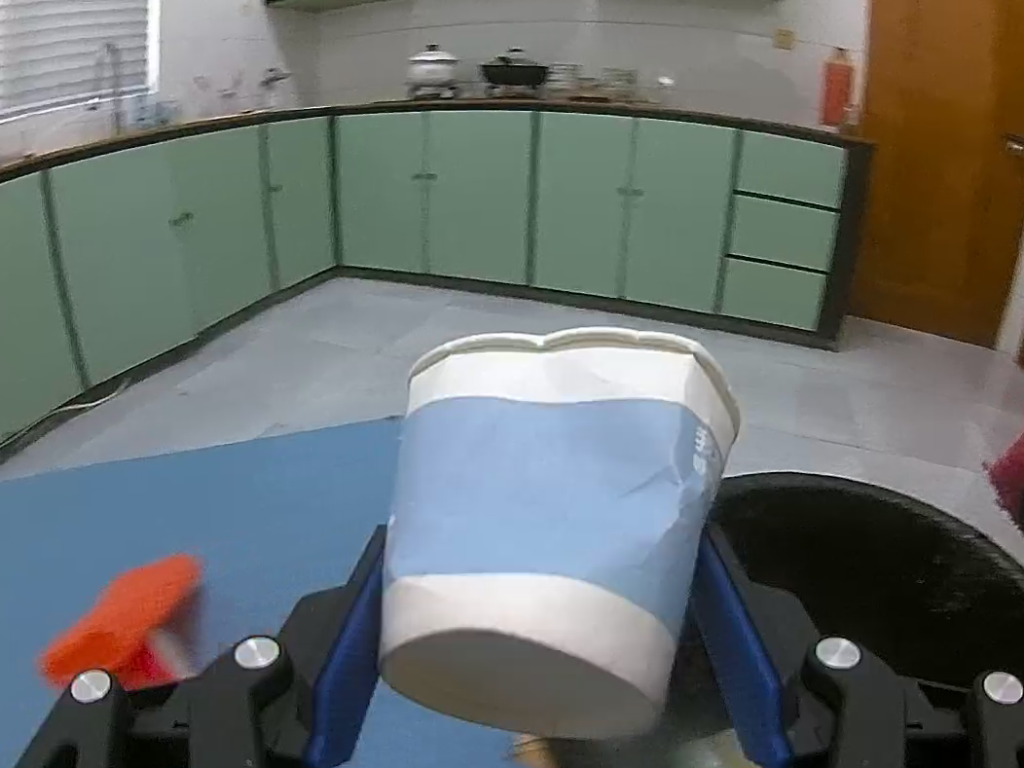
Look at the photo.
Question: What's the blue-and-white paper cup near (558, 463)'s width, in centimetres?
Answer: around 5.5 centimetres

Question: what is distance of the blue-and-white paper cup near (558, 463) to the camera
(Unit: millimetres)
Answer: around 102 millimetres

